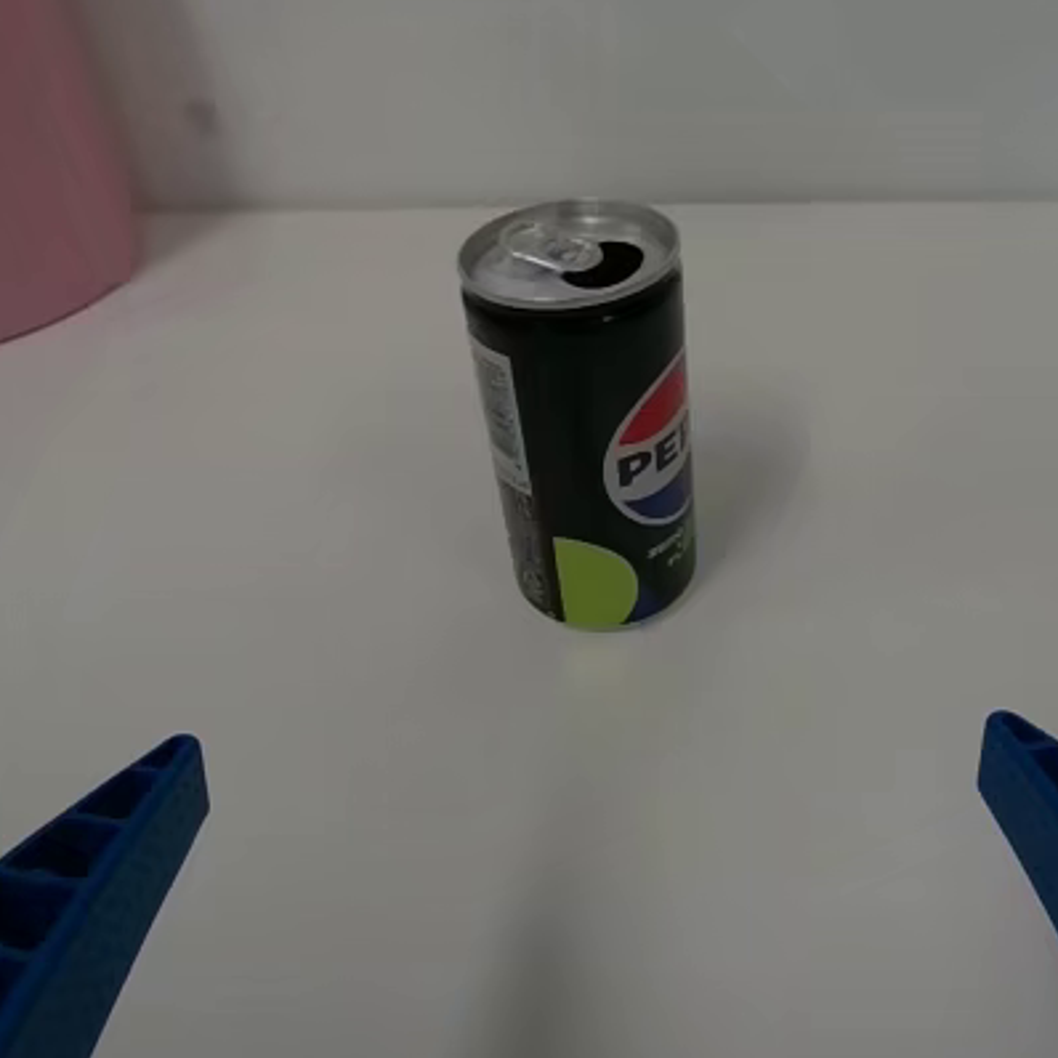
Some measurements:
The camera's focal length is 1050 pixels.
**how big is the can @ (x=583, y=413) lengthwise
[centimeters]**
11.3

